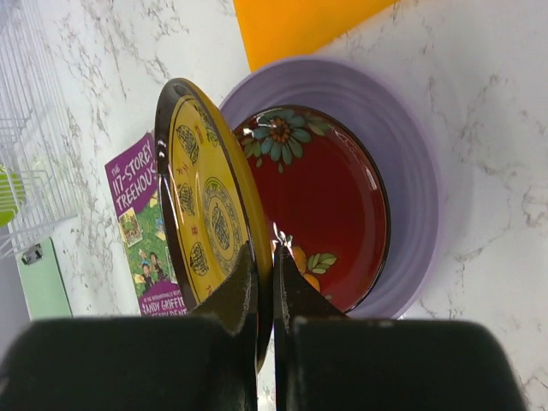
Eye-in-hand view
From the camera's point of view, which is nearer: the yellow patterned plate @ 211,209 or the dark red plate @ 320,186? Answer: the yellow patterned plate
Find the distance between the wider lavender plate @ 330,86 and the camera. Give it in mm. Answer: approx. 221 mm
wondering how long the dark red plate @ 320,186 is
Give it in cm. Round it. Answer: approx. 14 cm
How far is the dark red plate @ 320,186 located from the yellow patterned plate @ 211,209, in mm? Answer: approx. 80 mm
